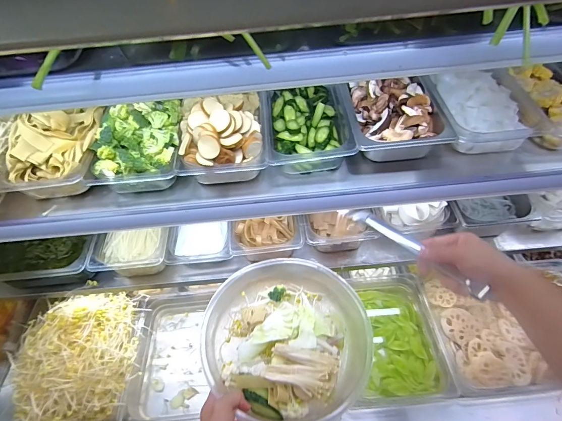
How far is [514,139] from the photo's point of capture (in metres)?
0.60

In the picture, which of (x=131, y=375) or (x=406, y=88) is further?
(x=131, y=375)

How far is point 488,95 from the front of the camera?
64.5 centimetres

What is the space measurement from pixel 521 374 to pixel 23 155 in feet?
3.81

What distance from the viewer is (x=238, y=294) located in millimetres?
662

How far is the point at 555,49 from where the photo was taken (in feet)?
1.30

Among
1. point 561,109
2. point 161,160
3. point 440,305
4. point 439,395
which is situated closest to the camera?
point 161,160

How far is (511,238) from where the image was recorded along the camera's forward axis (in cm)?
85.0

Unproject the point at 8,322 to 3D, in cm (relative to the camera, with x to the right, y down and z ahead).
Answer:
(-80.6, 33.2, 95.9)

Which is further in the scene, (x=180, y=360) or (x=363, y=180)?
(x=180, y=360)

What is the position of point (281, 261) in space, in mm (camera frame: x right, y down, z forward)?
(1, 106, 676)

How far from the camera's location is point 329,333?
0.61 m

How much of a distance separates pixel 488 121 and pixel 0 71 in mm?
781

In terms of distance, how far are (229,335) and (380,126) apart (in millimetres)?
498

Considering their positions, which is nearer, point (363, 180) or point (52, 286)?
point (363, 180)

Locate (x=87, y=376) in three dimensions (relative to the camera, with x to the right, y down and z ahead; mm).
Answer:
(-445, 382, 746)

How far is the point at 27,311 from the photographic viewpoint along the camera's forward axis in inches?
39.99

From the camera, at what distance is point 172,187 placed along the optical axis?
2.120 feet

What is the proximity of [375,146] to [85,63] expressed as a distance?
1.538ft

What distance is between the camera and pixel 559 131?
1.973 feet

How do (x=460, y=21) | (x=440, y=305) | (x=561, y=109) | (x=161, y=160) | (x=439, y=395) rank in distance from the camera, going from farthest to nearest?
(x=440, y=305) → (x=439, y=395) → (x=561, y=109) → (x=161, y=160) → (x=460, y=21)

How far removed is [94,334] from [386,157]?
2.670 ft

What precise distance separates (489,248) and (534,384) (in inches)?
22.79
